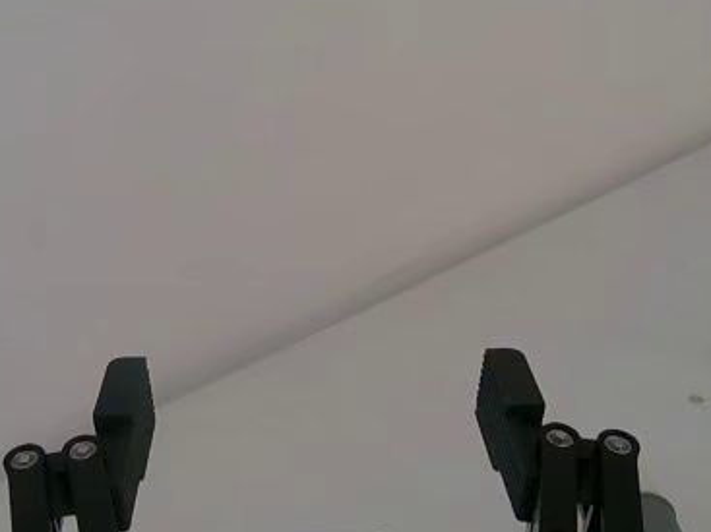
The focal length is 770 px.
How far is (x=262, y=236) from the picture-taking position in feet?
1.362

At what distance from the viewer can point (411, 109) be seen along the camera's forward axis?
439mm

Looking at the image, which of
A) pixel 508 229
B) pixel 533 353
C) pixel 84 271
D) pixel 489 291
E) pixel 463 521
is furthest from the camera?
pixel 508 229

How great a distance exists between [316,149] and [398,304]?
0.114 metres

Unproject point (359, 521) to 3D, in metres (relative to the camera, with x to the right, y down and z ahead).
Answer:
(0.001, 0.109, 0.323)

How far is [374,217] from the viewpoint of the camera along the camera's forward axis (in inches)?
17.97

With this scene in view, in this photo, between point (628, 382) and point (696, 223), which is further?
point (696, 223)

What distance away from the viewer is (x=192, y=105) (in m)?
0.369

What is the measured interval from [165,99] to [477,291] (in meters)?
0.216

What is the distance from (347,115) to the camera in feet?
1.363

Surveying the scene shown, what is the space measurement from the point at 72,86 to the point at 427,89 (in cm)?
19.7

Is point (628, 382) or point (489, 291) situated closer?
point (628, 382)

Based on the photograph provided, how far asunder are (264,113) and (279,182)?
0.039m

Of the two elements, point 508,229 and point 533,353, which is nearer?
point 533,353

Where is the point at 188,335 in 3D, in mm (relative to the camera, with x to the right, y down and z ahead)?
(-91, 38, 411)

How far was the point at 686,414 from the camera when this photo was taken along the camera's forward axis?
0.344m

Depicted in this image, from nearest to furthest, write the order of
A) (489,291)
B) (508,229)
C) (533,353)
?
1. (533,353)
2. (489,291)
3. (508,229)

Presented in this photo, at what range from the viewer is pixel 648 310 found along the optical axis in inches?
16.41

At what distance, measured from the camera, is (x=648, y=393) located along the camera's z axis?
14.17 inches

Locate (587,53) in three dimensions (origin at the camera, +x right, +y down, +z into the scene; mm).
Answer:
(148, -136, 504)

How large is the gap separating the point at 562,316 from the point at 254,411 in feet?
0.576

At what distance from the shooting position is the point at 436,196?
47.8 centimetres

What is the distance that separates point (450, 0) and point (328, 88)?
0.086 metres
